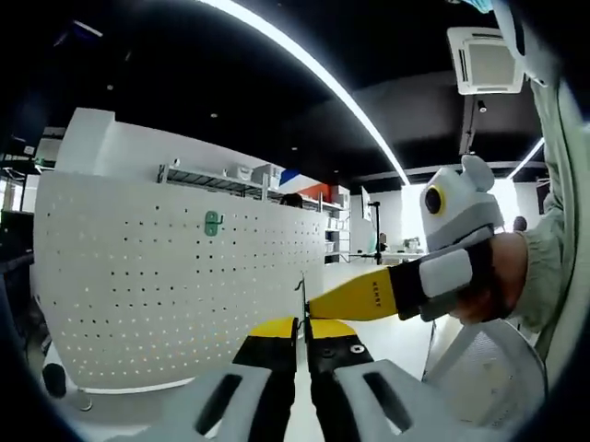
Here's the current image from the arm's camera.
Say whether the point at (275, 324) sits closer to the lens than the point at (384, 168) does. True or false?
True.
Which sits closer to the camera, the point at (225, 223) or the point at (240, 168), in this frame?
The point at (225, 223).
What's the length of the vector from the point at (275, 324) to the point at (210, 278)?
269 mm.
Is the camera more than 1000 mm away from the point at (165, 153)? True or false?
True.
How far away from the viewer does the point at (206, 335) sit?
294 mm.
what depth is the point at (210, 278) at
316 mm.
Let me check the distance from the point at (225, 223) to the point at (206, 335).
220 mm.
